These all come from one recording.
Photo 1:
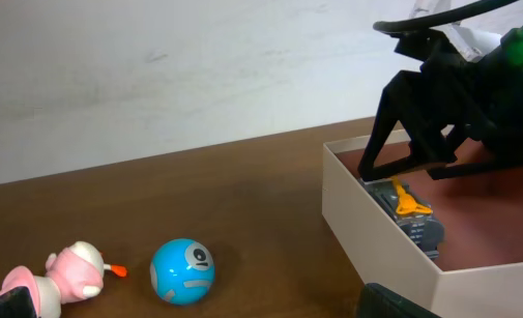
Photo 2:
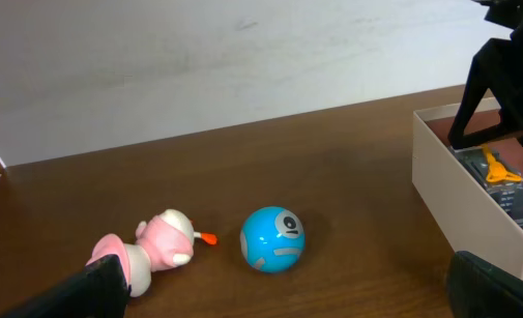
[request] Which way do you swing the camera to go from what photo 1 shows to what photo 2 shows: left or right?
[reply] left
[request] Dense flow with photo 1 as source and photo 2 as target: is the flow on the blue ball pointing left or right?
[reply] right
